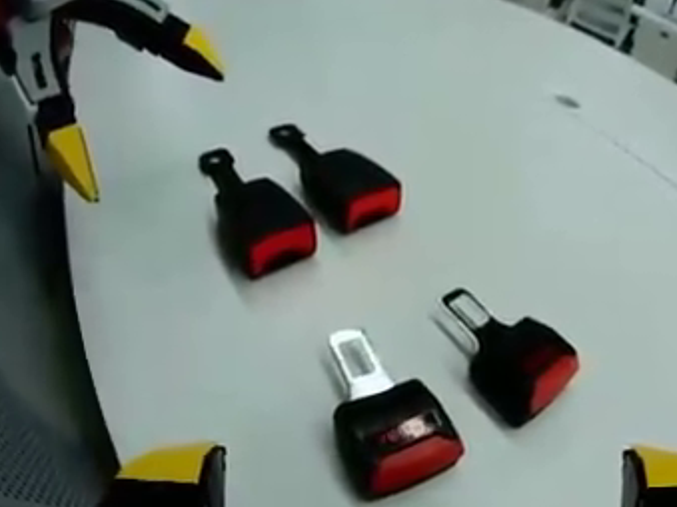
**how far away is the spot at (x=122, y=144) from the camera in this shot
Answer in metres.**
Roughly 0.383 metres.

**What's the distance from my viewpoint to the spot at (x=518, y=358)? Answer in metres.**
Roughly 0.201 metres.

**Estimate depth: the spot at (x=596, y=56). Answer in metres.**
Roughly 0.719 metres.

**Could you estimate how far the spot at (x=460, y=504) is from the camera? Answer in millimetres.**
Roughly 173 millimetres.

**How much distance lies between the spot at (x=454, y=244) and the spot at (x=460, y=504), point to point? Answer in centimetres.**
Roughly 18.0 centimetres.

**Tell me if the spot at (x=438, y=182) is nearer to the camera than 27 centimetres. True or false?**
False.

